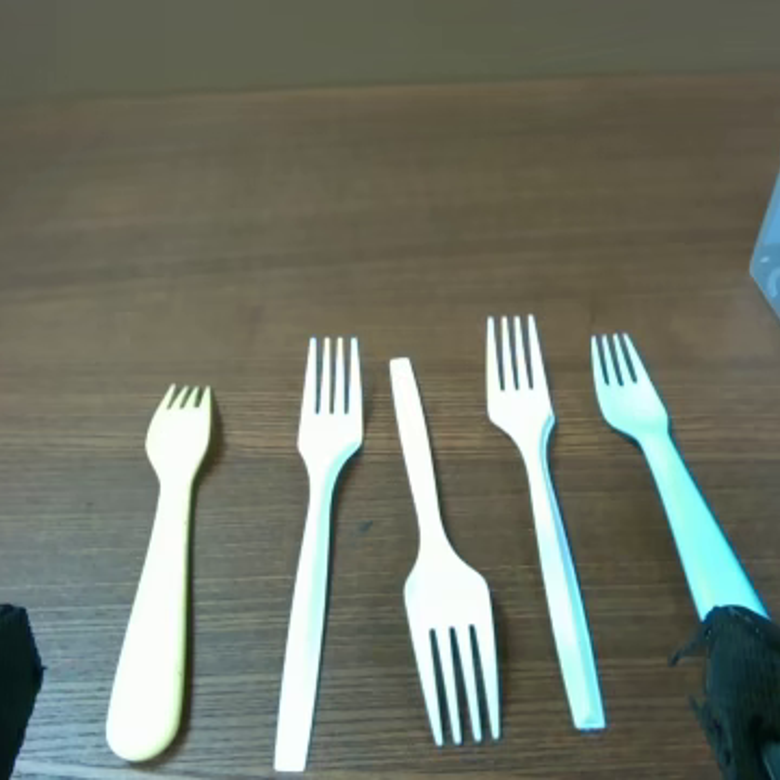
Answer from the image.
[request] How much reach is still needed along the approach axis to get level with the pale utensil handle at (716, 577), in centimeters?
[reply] 11.3cm
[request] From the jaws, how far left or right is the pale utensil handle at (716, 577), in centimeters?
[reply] Right: 11.5cm
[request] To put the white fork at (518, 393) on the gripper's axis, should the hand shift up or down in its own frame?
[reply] Down
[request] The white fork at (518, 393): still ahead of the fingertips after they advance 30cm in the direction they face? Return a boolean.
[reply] False
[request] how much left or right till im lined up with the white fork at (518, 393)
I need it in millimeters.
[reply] Right: 63mm
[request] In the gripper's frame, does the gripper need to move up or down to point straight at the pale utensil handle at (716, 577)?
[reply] Down
